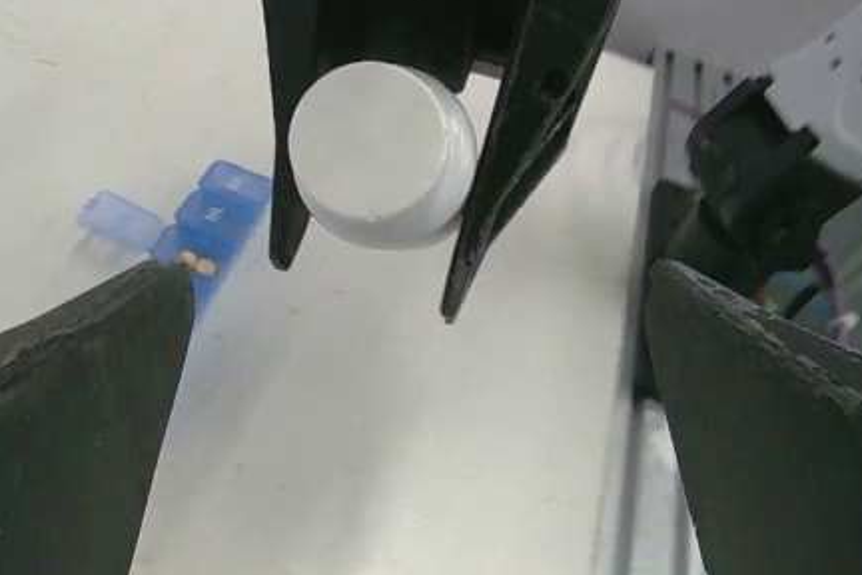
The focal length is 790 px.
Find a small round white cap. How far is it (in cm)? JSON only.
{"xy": [384, 154], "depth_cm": 18.7}
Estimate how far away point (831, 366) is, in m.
0.091
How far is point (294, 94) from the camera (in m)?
0.223
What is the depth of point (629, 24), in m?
0.748
